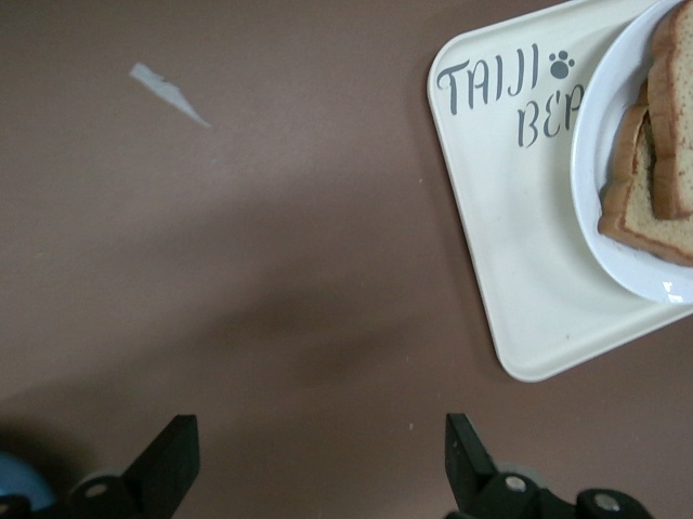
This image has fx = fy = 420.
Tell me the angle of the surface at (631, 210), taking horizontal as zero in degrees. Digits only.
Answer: 12
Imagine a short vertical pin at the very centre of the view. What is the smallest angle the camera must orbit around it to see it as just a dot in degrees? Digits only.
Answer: 14
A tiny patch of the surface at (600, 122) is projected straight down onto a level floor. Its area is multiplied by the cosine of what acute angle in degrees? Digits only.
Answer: 33
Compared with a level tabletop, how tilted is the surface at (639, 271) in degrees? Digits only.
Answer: 20
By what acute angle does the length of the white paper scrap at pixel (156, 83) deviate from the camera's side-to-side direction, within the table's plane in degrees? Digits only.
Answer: 34
